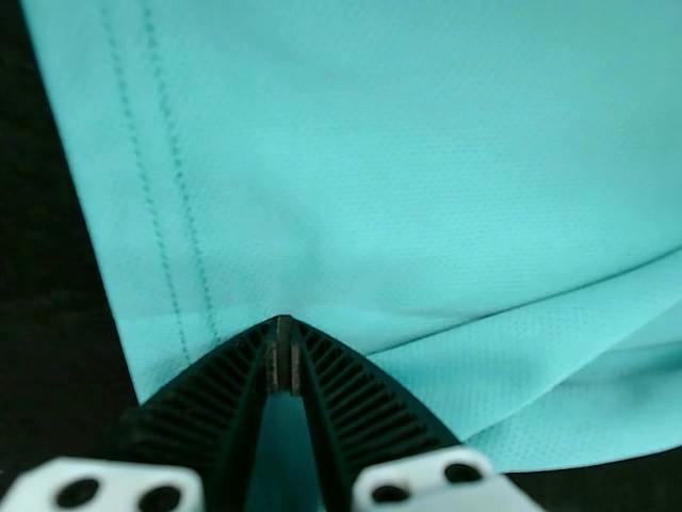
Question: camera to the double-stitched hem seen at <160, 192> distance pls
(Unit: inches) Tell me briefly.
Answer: 4.4 in from the camera.

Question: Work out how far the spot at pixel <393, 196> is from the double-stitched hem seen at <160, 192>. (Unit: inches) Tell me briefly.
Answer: Estimated: 2.2 in.

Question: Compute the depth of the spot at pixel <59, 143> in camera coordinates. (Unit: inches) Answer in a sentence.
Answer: It's 4.3 in away.

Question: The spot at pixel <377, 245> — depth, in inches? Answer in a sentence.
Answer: It's roughly 4.8 in from the lens.

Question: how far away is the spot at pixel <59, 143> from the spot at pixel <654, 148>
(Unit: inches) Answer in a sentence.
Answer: It comes to 5.8 in.

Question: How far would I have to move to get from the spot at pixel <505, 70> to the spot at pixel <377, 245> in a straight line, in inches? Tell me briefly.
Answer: Looks like 2.0 in.

